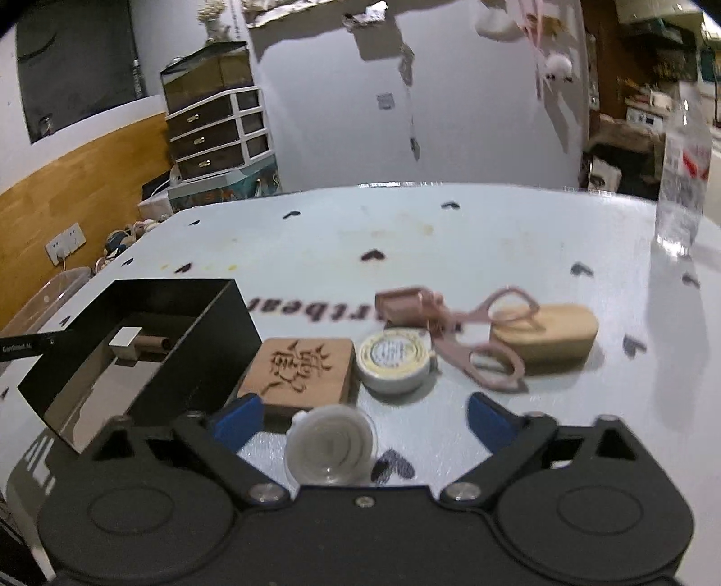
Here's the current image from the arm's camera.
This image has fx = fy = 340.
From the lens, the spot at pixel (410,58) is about 34 inches away.
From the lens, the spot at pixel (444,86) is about 35 inches away.
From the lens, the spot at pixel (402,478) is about 7 inches away.
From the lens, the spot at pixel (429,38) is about 31 inches away.
